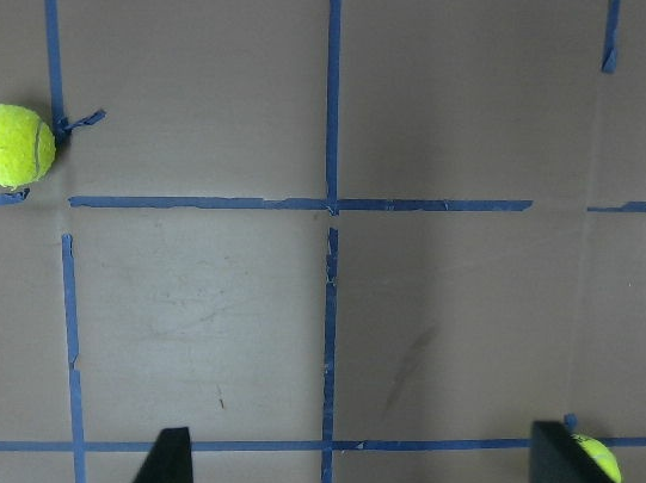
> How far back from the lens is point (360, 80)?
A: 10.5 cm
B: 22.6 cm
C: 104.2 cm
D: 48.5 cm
D: 48.5 cm
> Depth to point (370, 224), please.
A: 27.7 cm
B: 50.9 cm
B: 50.9 cm
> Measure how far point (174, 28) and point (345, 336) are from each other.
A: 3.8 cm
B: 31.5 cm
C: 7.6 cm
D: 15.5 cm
B: 31.5 cm
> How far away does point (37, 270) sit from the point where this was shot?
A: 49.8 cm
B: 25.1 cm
A: 49.8 cm
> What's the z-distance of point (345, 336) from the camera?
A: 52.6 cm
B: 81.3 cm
A: 52.6 cm
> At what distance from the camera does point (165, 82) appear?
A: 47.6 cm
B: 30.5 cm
A: 47.6 cm
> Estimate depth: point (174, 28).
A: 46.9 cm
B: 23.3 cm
A: 46.9 cm
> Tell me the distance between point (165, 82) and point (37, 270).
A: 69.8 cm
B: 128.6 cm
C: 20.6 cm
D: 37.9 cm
C: 20.6 cm
